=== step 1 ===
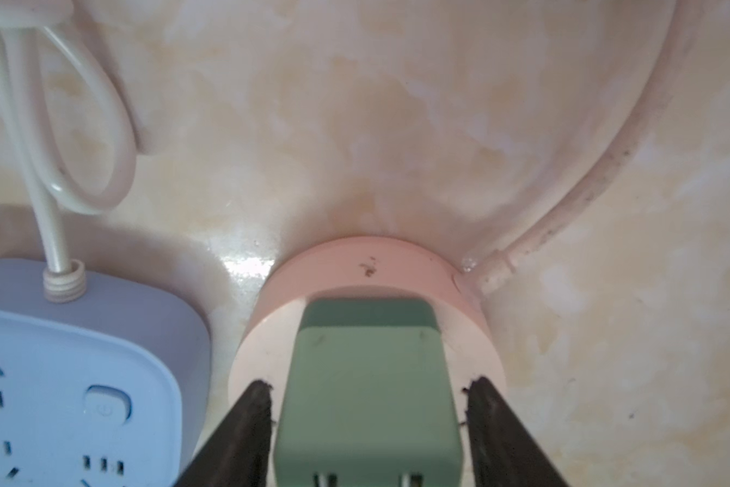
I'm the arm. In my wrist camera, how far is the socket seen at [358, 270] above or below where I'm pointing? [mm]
13 mm up
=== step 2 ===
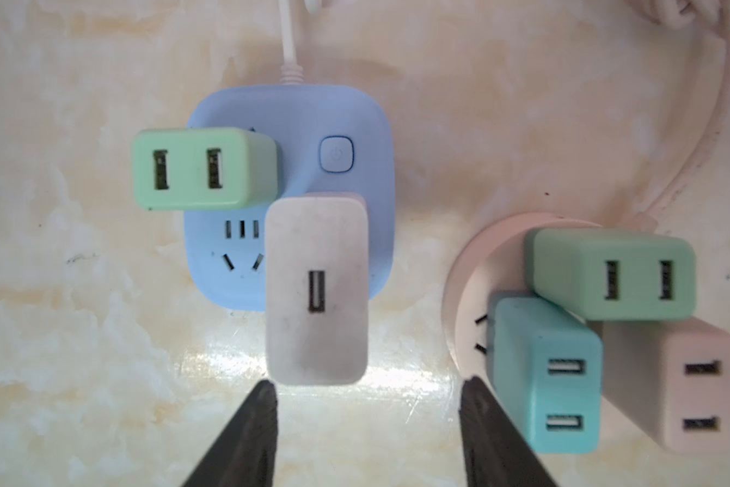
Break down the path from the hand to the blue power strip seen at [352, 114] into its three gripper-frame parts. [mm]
5 mm left, 43 mm up, 102 mm forward
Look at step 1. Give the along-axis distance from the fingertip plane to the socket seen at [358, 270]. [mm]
35 mm
